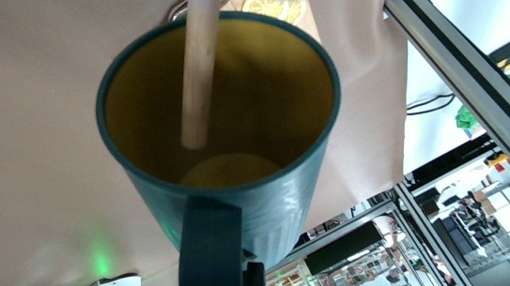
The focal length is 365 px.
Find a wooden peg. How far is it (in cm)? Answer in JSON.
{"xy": [200, 52], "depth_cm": 12.3}
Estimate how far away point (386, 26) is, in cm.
59.7
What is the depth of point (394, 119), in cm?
96.9
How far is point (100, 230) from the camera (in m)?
0.806
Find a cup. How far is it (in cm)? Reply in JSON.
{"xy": [228, 201], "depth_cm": 10.9}
